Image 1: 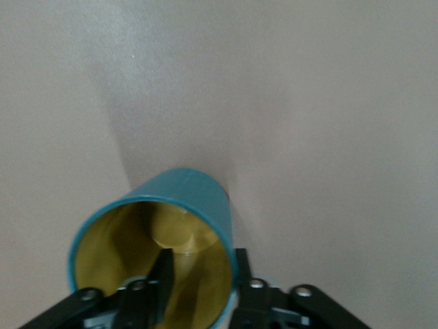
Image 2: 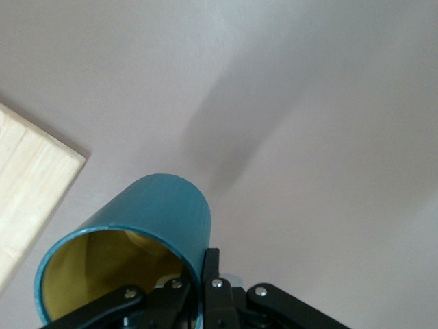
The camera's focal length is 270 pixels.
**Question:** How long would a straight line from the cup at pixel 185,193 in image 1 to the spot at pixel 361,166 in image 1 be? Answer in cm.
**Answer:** Approx. 15 cm

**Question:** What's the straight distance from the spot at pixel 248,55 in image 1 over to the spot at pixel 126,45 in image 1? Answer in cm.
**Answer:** Approx. 9 cm

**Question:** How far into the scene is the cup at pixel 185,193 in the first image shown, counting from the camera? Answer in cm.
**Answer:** Approx. 14 cm

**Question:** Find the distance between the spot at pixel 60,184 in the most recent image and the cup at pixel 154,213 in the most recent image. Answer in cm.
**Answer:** Approx. 21 cm

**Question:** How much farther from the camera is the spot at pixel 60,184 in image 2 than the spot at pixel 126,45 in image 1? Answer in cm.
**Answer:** 9 cm

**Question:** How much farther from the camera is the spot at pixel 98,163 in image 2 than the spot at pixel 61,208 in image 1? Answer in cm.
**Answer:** 9 cm

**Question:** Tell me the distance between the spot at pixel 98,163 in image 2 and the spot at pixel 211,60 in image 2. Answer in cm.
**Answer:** Approx. 17 cm

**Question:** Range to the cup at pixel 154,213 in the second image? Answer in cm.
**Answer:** Approx. 13 cm

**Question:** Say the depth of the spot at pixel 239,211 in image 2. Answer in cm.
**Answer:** Approx. 33 cm

